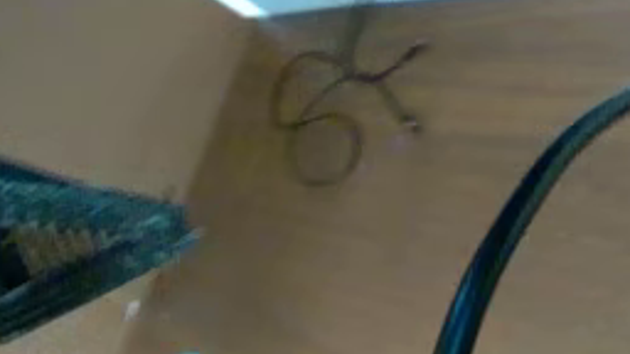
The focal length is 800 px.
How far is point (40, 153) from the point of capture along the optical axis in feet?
3.213

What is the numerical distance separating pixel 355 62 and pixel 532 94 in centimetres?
26.9

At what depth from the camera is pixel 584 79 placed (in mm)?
653

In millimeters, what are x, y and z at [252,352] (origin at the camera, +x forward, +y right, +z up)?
(841, -64, -186)

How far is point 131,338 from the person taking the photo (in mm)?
1042

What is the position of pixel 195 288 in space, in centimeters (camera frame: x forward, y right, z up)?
(97.4, -14.0, -13.6)

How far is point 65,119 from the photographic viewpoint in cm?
99.5

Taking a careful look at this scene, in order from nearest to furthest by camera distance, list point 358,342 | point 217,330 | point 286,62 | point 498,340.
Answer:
point 498,340
point 358,342
point 217,330
point 286,62

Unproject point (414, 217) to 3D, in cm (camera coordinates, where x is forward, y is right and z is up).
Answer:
(73.8, 9.4, -3.8)

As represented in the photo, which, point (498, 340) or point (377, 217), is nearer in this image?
point (498, 340)

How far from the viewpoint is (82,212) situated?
23.0 cm

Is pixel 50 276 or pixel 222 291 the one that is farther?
pixel 222 291

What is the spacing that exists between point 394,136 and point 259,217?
210mm

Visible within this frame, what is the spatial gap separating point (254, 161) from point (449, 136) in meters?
0.309

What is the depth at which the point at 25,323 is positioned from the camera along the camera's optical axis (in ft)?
0.834

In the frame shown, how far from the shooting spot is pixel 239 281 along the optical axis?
908 mm

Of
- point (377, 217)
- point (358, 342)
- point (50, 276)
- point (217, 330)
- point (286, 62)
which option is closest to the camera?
point (50, 276)

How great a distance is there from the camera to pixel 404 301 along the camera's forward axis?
70.5cm

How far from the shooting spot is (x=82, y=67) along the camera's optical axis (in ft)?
3.294

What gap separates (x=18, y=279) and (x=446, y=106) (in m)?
0.567

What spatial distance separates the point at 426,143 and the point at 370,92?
12.6 centimetres

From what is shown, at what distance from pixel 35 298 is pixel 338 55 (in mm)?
723

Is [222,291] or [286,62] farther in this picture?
[286,62]
